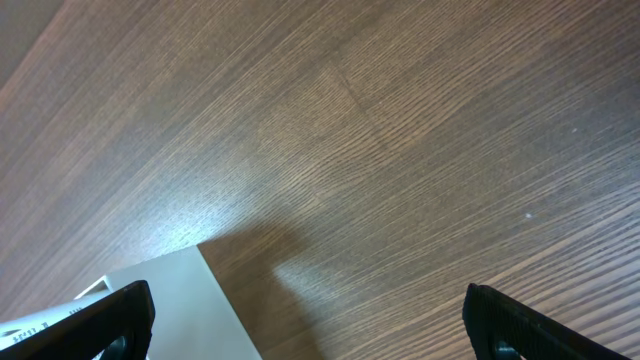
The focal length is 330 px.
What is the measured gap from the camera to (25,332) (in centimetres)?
20.5

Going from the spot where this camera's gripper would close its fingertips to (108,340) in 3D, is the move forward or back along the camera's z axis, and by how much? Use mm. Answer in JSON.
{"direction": "back", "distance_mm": 21}

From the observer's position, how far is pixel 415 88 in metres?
0.26

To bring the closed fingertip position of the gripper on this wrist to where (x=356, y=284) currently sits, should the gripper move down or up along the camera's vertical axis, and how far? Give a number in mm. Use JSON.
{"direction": "down", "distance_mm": 58}

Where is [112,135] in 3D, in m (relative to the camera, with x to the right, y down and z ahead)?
(-0.235, -0.050, 0.370)

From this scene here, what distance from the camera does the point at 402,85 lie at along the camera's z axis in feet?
0.87

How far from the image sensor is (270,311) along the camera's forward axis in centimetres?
31.1

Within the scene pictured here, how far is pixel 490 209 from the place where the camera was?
248 mm

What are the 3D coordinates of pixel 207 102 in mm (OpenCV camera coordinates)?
(-110, -77, 326)

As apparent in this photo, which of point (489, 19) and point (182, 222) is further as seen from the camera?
point (182, 222)

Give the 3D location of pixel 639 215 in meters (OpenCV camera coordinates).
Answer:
(0.219, 0.025, 0.219)

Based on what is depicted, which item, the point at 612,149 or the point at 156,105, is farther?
the point at 156,105

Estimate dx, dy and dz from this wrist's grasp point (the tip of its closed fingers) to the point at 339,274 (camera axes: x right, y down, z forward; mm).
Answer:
(20, 50, 193)

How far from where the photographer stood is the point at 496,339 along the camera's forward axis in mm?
81

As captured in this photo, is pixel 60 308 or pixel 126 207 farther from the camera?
pixel 126 207

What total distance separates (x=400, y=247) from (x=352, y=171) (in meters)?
0.07

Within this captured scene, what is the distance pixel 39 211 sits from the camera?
41.6 cm

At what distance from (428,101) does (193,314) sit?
270 mm

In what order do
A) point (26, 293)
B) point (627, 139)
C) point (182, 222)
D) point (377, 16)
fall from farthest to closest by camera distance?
point (26, 293)
point (182, 222)
point (377, 16)
point (627, 139)

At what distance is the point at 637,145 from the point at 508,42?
0.363 ft

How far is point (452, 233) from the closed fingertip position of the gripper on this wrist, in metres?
0.20

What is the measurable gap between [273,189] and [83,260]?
0.899 ft

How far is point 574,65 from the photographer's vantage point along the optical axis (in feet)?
0.75

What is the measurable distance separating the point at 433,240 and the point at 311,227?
0.10m

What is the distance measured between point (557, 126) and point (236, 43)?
0.28 m

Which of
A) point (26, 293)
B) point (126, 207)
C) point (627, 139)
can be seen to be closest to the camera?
point (627, 139)

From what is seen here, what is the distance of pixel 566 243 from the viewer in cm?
23.3
